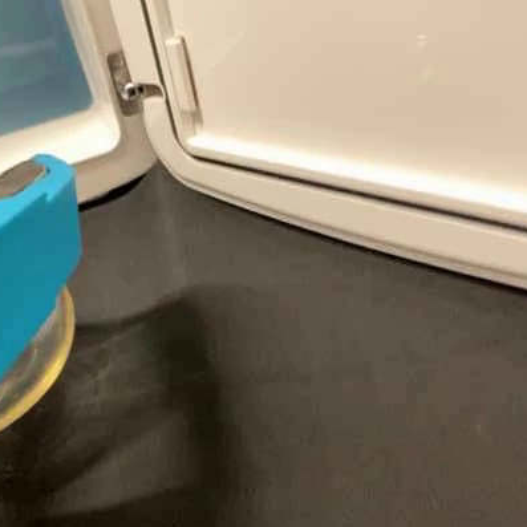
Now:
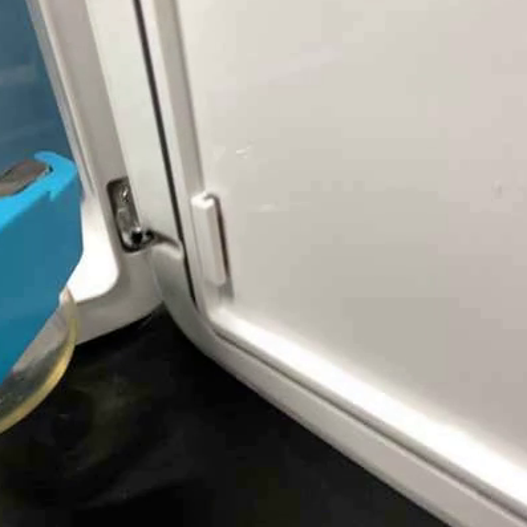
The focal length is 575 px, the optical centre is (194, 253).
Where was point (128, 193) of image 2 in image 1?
[122, 60]
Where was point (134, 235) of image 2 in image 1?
[129, 91]
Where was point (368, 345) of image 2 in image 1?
[288, 117]
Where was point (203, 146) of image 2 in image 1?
out of view
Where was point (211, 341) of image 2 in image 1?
[192, 167]
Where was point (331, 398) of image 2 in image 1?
[271, 171]
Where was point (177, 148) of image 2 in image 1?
[152, 3]
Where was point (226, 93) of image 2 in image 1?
out of view
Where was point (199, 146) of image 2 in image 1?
[167, 1]
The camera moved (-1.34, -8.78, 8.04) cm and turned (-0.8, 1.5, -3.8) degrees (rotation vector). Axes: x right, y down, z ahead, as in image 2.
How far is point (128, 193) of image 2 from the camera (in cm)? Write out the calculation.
Same point in image 1: (122, 60)
Lens distortion: small
Without the rotation = (122, 60) rotated by (0.8, -1.5, 3.8) degrees = (120, 45)
Disparity in y = 45 - 193 = -148 px
Pixels from centre = 45 - 253 = -208 px
Depth = (focal length · move down - pixels from centre · move ahead) / disparity = (575 · (-8.78) - (-208) · 8.04) / (-148) = (-5048.5 - (-1672.32)) / (-148) = -3376.18 / (-148) = 22.8 cm
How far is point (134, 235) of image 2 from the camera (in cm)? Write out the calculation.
Same point in image 1: (129, 91)
Lens distortion: small
Without the rotation = (129, 91) rotated by (0.8, -1.5, 3.8) degrees = (125, 77)
Disparity in y = 77 - 235 = -158 px
Pixels from centre = 77 - 253 = -176 px
Depth = (focal length · move down - pixels from centre · move ahead) / disparity = (575 · (-8.78) - (-176) · 8.04) / (-158) = (-5048.5 - (-1415.04)) / (-158) = -3633.46 / (-158) = 23.0 cm
